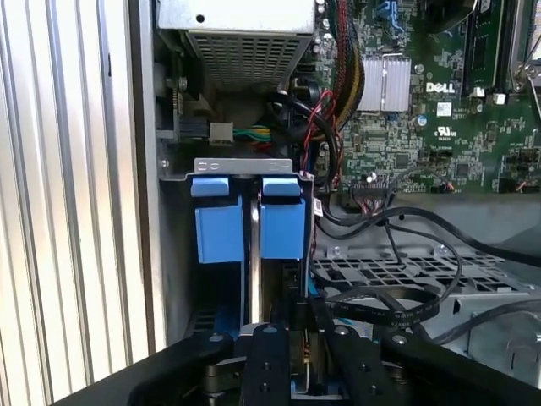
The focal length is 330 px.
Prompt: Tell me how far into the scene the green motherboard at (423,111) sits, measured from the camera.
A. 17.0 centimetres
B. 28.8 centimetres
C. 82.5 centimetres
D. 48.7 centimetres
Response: B. 28.8 centimetres

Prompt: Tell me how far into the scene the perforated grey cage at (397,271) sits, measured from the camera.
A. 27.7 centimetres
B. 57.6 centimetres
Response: A. 27.7 centimetres

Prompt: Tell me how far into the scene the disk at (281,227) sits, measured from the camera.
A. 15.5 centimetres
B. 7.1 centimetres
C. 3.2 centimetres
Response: A. 15.5 centimetres

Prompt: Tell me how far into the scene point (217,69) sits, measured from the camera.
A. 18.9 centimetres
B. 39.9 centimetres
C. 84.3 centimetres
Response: A. 18.9 centimetres

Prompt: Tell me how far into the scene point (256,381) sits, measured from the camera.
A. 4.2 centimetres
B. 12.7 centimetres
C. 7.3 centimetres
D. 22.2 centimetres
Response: C. 7.3 centimetres

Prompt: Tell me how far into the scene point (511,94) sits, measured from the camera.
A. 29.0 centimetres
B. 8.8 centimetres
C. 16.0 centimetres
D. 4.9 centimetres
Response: A. 29.0 centimetres

